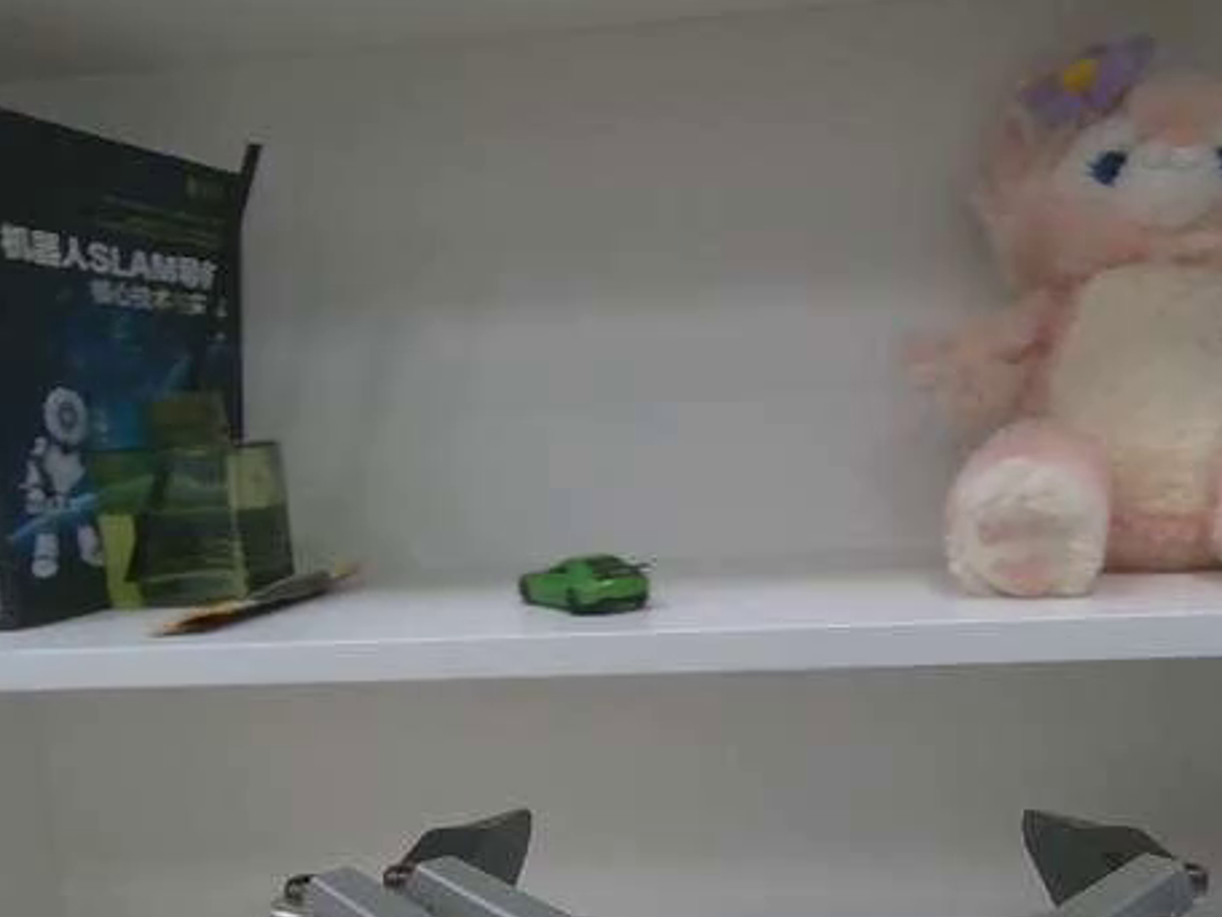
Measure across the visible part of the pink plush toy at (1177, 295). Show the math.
Actual size ≈ 24.2 cm
Endpoints: (1175, 76), (1180, 566)
Size in pixels = sqrt((1180 - 1175)^2 + (566 - 76)^2) = 490 px
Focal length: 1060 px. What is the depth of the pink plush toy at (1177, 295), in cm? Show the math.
Depth = focal length * actual size / size in pixels = 1060 * 24.2 / 490 = 52.4 cm
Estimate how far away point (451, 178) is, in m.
0.651
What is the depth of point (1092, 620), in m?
0.419
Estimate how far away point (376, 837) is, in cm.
72.9
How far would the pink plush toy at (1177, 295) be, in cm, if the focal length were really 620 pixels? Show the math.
Depth = focal length * actual size / size in pixels = 620 * 24.2 / 490 = 30.6 cm
